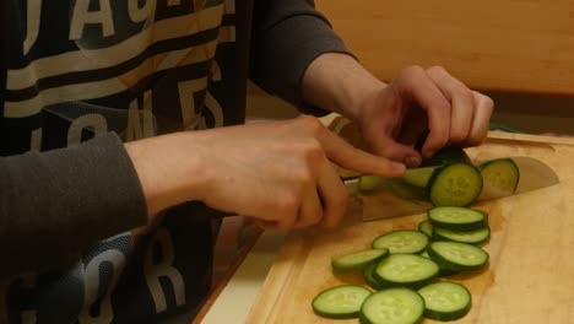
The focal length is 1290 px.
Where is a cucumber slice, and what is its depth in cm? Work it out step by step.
Position in the image: (456, 255)
Opposite edges: (427, 250), (487, 260)
Size in the image = sqrt((487 - 427)**2 + (260 - 250)**2) = 61 px
Physical size ~ 4.7 cm
Depth = focal length * physical size / size in the image = 1290 * 4.7 / 61 = 99.4 cm
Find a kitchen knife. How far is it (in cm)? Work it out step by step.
Position in the image: (416, 195)
Opposite edges: (352, 193), (556, 176)
Size in the image = sqrt((556 - 352)**2 + (193 - 176)**2) = 205 px
Physical size ~ 17.6 cm
Depth = focal length * physical size / size in the image = 1290 * 17.6 / 205 = 110.8 cm
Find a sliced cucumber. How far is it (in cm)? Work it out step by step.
Position in the image: (340, 301)
Opposite edges: (313, 307), (369, 295)
Size in the image = sqrt((369 - 313)**2 + (307 - 295)**2) = 57 px
Physical size ~ 4.3 cm
Depth = focal length * physical size / size in the image = 1290 * 4.3 / 57 = 97.3 cm
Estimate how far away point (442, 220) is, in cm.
103.9
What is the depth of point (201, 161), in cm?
93.3
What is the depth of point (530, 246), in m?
1.025
